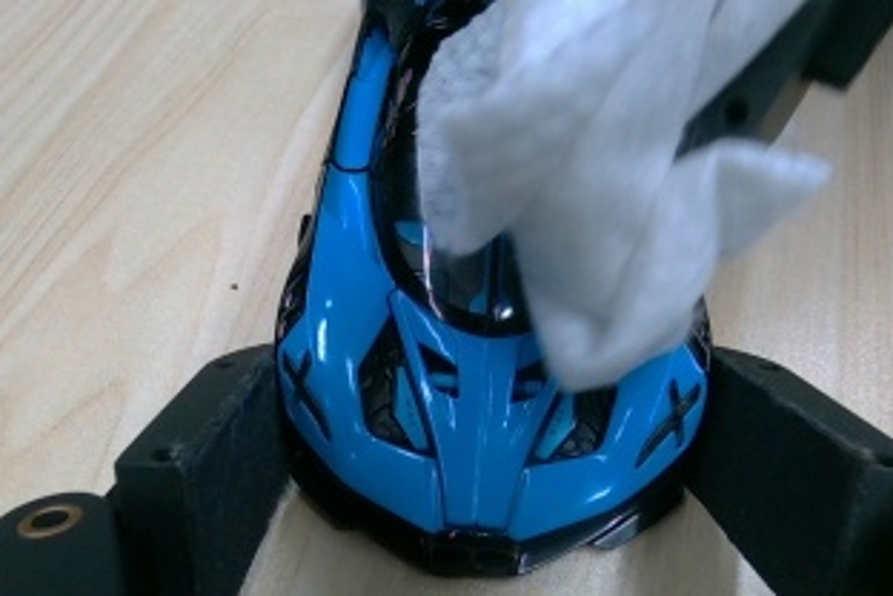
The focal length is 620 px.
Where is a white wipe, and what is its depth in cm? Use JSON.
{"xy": [568, 84], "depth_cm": 5.5}
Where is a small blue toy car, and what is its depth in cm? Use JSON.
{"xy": [488, 468], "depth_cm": 7.7}
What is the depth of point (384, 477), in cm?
7.9
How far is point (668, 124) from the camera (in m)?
0.060
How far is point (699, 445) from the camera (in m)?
0.087
